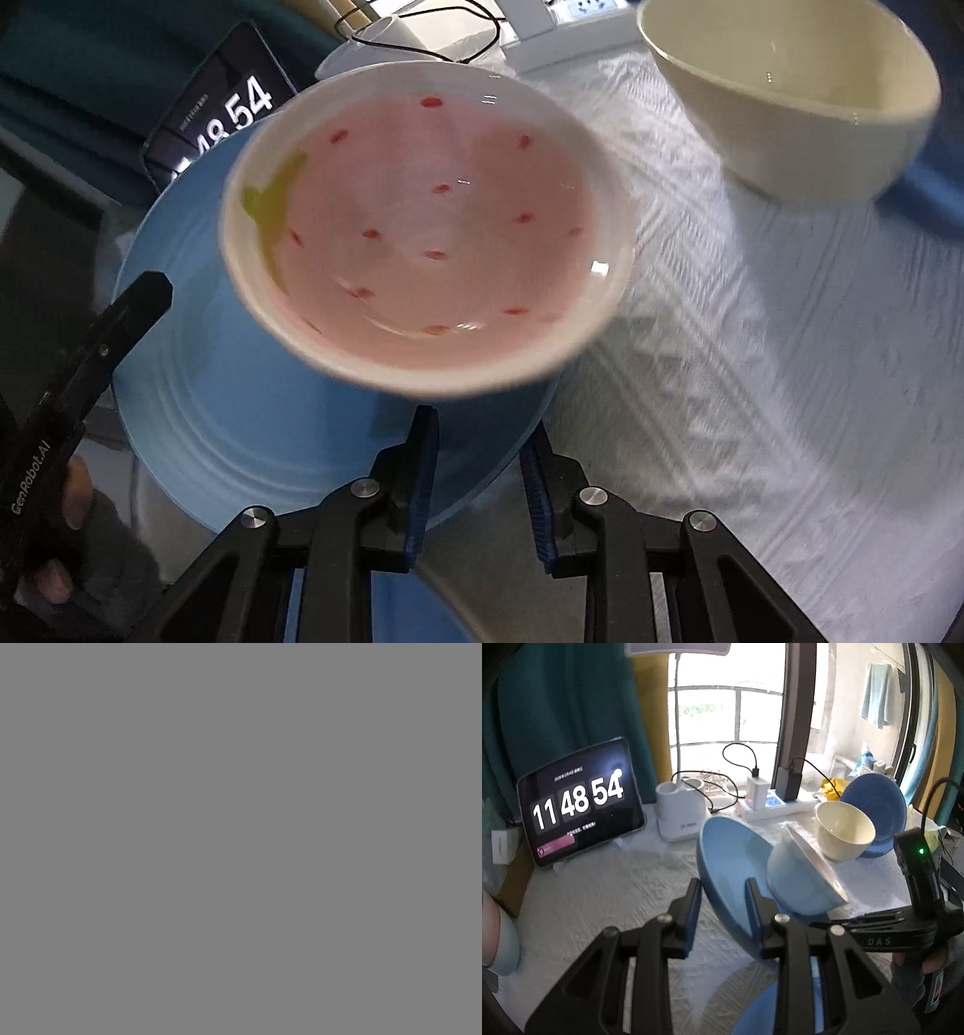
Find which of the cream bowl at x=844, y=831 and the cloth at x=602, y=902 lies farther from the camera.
the cream bowl

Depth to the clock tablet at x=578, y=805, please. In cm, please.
about 24.6 cm

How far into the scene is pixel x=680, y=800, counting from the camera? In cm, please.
about 31.3 cm

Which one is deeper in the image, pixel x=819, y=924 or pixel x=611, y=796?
pixel x=611, y=796

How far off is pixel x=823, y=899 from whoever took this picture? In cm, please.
about 13.0 cm

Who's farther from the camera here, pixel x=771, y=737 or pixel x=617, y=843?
pixel x=771, y=737

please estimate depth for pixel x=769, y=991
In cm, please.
about 13.2 cm

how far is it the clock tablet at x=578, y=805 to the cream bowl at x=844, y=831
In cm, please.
about 49.4 cm

